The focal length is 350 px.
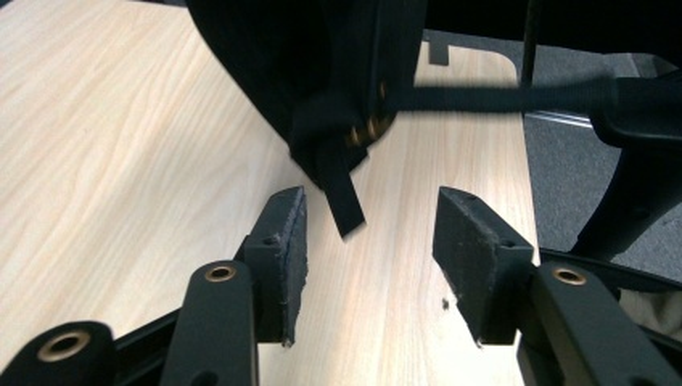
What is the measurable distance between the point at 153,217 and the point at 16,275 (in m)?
0.090

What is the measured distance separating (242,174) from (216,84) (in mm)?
121

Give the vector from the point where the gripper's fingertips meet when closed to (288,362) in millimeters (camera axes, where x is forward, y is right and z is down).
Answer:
(96, -41, 95)

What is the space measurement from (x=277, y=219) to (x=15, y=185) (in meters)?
0.307

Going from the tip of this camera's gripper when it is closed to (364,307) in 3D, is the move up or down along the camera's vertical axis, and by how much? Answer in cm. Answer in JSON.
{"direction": "down", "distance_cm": 6.8}

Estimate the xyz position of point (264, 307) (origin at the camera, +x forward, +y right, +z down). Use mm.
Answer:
(77, -17, 25)

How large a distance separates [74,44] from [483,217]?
18.55 inches

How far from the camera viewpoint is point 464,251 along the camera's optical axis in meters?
0.087

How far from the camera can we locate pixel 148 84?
0.346 metres

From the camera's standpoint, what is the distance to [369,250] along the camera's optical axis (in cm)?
25.3

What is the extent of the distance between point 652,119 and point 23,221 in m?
0.528

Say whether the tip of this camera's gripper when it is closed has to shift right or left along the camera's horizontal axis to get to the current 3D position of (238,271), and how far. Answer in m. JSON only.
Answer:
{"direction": "left", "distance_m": 0.030}

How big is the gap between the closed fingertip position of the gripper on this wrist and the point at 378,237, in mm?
149

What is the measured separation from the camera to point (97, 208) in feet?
0.867

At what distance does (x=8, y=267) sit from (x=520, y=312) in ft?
1.021

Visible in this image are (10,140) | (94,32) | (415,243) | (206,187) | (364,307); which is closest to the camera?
(364,307)

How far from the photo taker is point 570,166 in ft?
3.823

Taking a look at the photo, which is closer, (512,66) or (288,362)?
(288,362)

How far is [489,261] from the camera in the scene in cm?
7.4

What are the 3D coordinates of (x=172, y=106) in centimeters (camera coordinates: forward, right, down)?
(32.8, -15.9, -8.2)

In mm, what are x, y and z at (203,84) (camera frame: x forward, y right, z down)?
(348, -138, -109)

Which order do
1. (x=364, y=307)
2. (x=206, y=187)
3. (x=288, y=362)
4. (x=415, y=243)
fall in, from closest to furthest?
(x=288, y=362), (x=364, y=307), (x=415, y=243), (x=206, y=187)

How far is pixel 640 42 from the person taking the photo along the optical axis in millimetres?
1264

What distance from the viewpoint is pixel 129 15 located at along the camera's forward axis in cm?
41.3

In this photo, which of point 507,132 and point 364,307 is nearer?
point 364,307

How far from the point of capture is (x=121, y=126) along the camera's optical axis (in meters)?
0.313

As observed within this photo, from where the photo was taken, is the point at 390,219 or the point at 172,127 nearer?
the point at 390,219
